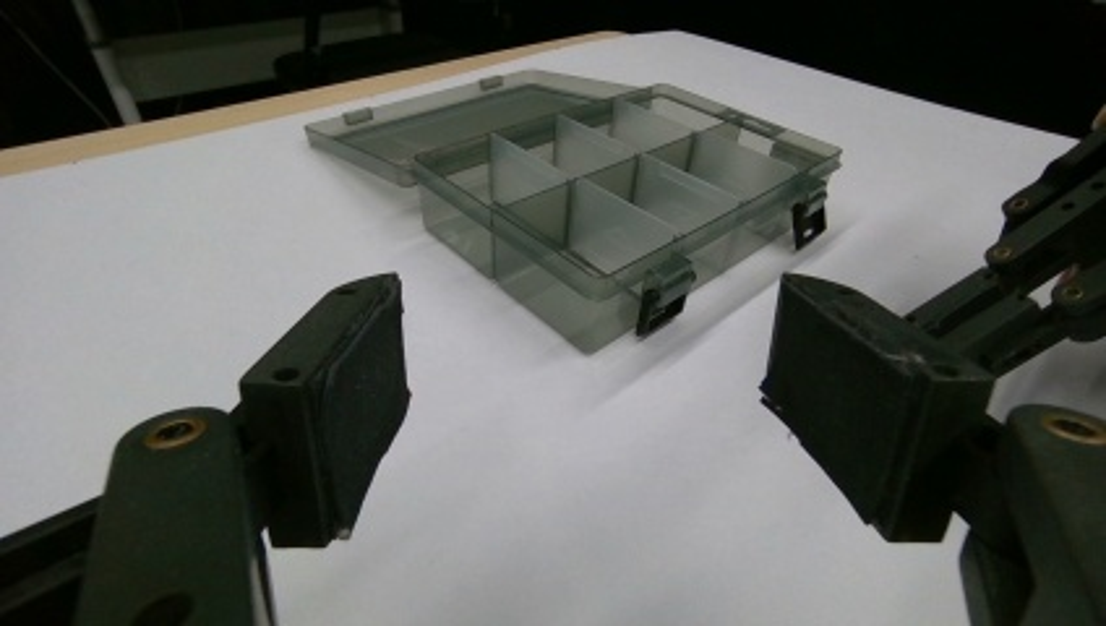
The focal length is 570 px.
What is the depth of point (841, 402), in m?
0.09
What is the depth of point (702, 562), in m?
0.17
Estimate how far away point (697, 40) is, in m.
0.64
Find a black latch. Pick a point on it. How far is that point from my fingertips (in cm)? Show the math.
Where the fingertips would meet: at (578, 288), depth ≈ 10.8 cm
Black latch: at (666, 285), depth ≈ 22.7 cm
Ahead = object depth − fingertip depth = 22.7 − 10.8 = 11.9 cm
Right of the fingertips ≈ 4.1 cm
Down from the fingertips ≈ -0.7 cm
Total distance = √(ahead² + right² + down²) = √(11.9² + 4.1² + (-0.7)²) = 12.6 cm
